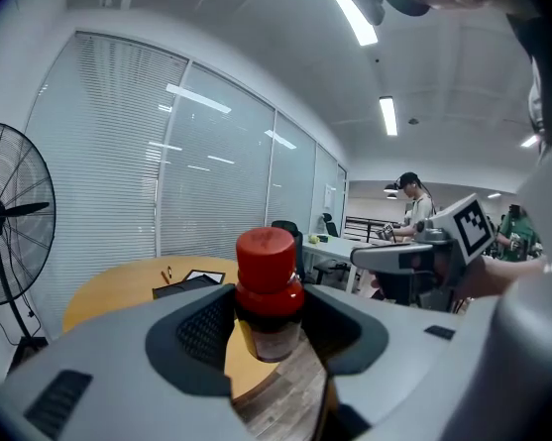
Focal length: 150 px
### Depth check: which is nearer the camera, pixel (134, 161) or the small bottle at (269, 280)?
The nearer one is the small bottle at (269, 280).

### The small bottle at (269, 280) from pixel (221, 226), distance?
~51.6 inches

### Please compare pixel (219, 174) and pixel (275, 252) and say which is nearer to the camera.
The nearer one is pixel (275, 252).

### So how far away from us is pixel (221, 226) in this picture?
About 51.2 inches from the camera.

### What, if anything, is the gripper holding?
The gripper is holding a small bottle with a red cap between its jaws.

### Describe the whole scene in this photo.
A gripper holds a small item up in the foreground of a bright, office-like room with ceiling lights and large glass panels with blinds. A wooden table and a large black fan are on the left. On the right, a person in a dark cap stands near a white table, and a black-and-white square marker is visible close to the camera.

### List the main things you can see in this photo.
In view are a red-capped bottle, gripper jaws, a wooden table, a black fan, glass panels with blinds, a white table, chairs, ceiling lights, a black-and-white marker and a person in a cap.

